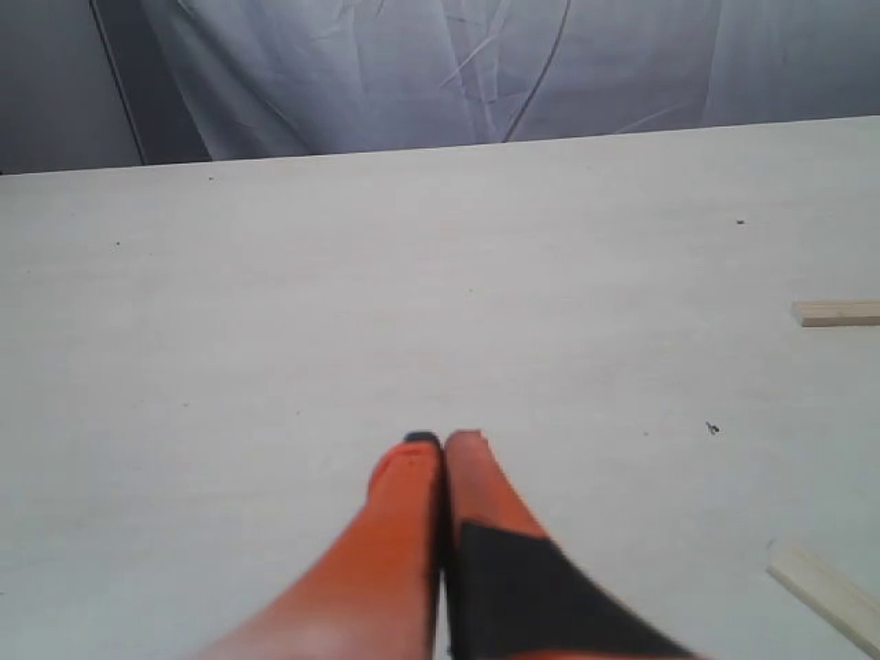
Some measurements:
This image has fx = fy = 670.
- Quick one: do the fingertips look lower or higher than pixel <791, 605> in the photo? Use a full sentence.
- In the photo, the fingertips appear higher than pixel <791, 605>.
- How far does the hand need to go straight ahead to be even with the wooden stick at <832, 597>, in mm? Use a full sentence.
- Projected onto the approach axis, the distance from the fingertips to the wooden stick at <832, 597> comes to 112 millimetres.
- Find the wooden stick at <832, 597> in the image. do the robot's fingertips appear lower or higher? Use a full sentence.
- In the image, the robot's fingertips appear higher than the wooden stick at <832, 597>.
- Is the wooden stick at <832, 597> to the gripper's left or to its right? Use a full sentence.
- Aligning the TCP with the wooden stick at <832, 597> requires a shift to the right.
